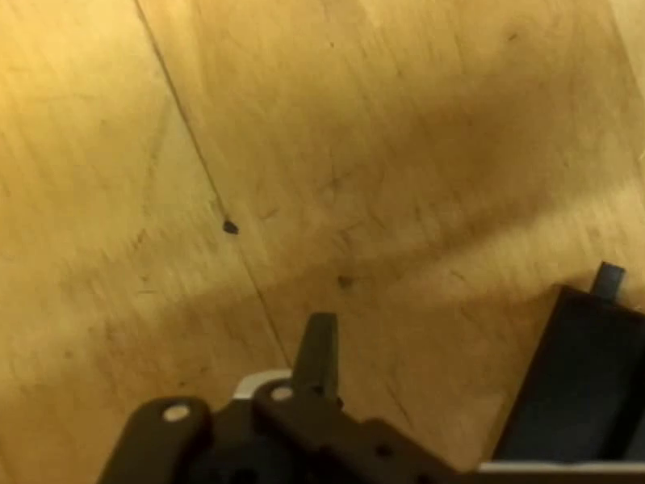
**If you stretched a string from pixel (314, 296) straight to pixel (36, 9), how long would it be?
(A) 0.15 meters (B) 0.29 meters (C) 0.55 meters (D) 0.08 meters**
A

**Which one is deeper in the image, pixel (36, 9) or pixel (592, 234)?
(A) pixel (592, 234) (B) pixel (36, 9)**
B

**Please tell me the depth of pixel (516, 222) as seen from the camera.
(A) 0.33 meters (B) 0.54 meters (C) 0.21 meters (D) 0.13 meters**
C

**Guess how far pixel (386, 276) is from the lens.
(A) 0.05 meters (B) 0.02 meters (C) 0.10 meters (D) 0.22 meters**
D

